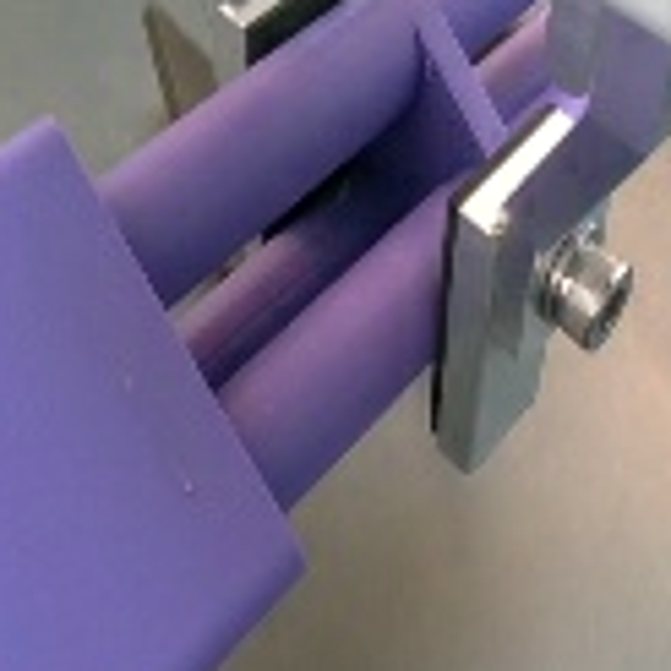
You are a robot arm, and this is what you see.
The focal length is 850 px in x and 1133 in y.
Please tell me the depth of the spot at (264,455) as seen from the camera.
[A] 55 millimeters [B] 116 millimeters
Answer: [B] 116 millimeters
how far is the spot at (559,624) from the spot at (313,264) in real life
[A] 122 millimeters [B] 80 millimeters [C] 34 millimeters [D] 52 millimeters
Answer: [A] 122 millimeters
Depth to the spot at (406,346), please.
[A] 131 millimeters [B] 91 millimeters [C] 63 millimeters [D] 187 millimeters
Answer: [A] 131 millimeters
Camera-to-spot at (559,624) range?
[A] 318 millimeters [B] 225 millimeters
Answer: [B] 225 millimeters
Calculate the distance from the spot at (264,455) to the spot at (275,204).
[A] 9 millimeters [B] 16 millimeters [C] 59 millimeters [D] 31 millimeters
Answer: [D] 31 millimeters
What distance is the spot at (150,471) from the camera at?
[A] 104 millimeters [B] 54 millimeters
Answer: [A] 104 millimeters
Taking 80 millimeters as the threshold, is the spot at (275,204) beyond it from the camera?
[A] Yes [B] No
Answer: [A] Yes
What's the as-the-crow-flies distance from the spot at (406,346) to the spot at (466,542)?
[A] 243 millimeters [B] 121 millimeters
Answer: [B] 121 millimeters
